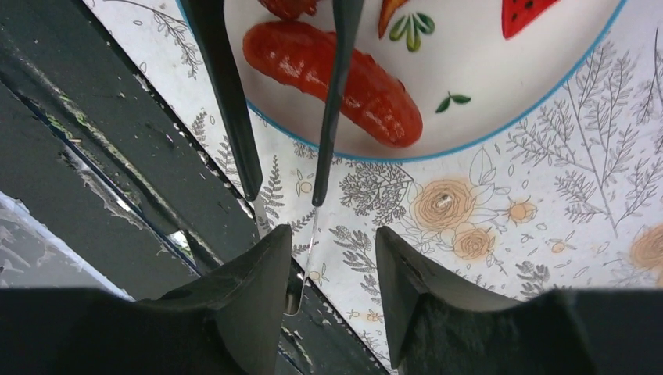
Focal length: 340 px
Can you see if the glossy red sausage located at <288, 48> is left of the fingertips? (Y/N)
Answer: Y.
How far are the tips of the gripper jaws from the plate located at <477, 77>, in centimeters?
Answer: 11.2
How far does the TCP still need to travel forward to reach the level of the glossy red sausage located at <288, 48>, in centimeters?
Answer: 5.9
